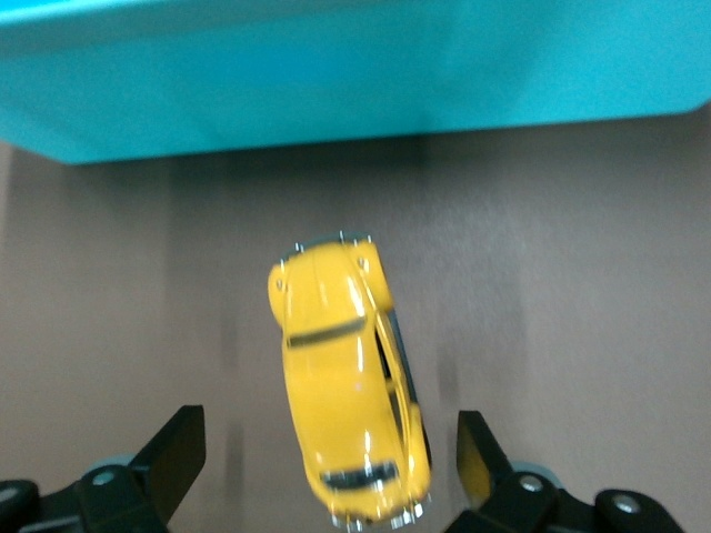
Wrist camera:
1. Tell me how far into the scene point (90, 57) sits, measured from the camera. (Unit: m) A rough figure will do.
About 0.13 meters.
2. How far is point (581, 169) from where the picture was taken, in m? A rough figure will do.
It's roughly 0.18 meters from the lens.
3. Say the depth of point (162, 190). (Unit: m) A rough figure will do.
Somewhere near 0.21 meters.
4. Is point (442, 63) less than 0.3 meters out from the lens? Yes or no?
yes
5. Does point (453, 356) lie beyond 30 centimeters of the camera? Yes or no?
no
